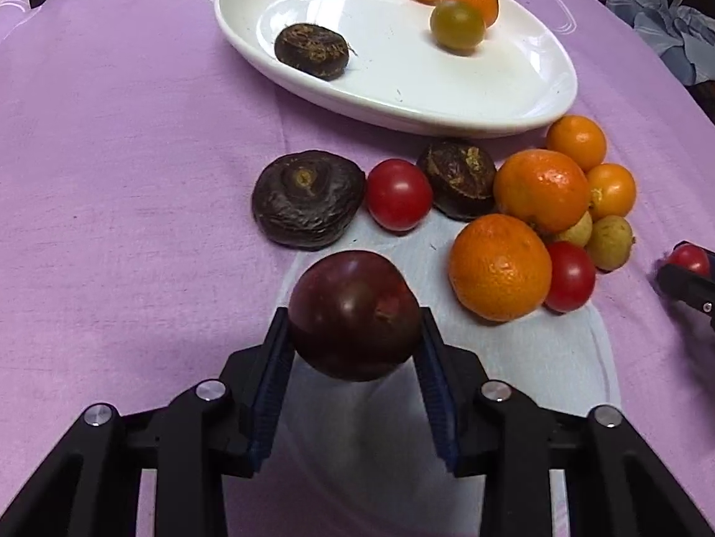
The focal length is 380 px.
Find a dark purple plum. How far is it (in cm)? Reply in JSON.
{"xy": [355, 313], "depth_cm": 9.4}
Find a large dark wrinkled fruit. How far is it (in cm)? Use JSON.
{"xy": [306, 198], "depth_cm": 15.0}
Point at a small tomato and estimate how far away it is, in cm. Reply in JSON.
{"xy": [398, 193], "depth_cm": 15.6}
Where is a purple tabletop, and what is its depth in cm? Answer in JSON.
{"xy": [78, 139], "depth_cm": 17.2}
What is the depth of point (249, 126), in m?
0.191
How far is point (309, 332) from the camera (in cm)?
9.7
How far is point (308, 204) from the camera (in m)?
0.148
